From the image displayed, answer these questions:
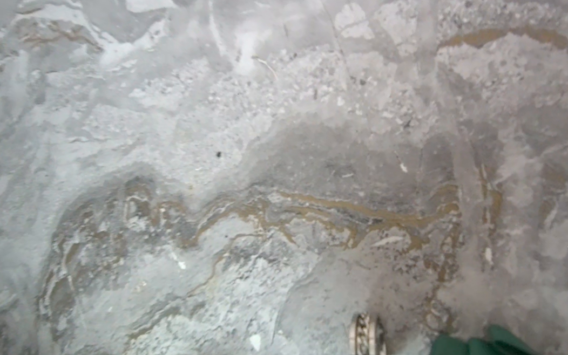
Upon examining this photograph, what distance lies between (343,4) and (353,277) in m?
0.10

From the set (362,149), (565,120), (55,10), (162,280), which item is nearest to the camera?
(565,120)

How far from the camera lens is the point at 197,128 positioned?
0.562 ft

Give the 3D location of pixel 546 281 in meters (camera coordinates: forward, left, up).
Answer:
(0.104, -0.081, -0.030)

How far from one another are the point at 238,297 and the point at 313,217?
0.05 metres

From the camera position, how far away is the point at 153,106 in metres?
0.18

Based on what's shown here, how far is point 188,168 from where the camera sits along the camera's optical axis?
0.17m

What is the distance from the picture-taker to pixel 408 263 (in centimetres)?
12.4

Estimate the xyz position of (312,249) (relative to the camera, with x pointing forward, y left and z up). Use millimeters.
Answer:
(141, -11, -27)

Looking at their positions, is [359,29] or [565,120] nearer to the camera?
[565,120]

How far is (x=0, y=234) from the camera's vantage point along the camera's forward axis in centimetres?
23.5

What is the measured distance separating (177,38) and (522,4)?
144mm

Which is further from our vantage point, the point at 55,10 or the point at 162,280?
the point at 55,10

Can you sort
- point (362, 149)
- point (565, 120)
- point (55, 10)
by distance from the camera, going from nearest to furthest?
1. point (565, 120)
2. point (362, 149)
3. point (55, 10)

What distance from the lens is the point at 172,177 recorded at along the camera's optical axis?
176mm

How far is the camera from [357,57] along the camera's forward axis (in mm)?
138

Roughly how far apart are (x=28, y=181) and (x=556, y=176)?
262 millimetres

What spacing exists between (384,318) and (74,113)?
7.51 inches

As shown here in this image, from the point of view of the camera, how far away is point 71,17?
218mm

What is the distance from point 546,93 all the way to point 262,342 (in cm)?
13.3

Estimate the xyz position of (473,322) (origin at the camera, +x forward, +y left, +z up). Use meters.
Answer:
(0.113, -0.063, -0.045)

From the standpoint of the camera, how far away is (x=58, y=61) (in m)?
0.22

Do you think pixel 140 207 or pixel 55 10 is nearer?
pixel 140 207
